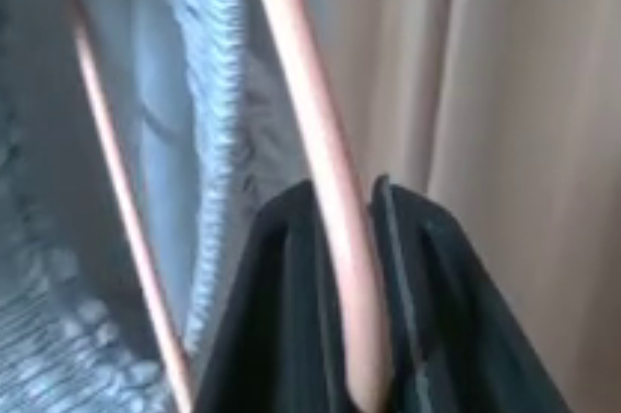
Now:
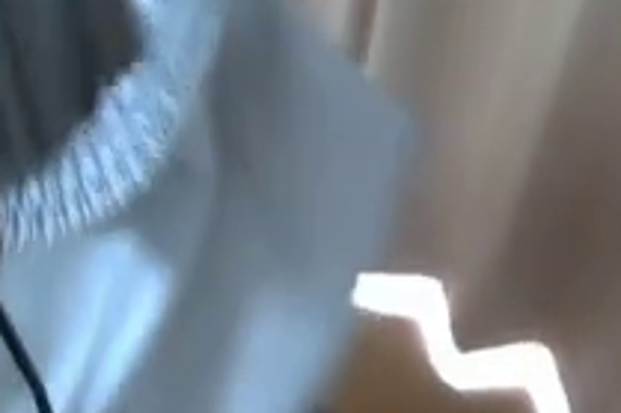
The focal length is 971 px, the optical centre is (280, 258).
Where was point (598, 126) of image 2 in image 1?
out of view
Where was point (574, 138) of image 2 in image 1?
out of view
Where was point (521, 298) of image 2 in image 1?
out of view
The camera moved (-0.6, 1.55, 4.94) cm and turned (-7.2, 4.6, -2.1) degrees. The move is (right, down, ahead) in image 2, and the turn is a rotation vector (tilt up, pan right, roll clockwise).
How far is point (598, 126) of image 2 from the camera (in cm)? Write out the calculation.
Same point in image 1: out of view, so can't triangulate
Depth by eye ≈ 90.1 cm
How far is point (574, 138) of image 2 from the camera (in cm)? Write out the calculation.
Same point in image 1: out of view, so can't triangulate
Depth by eye ≈ 92.8 cm
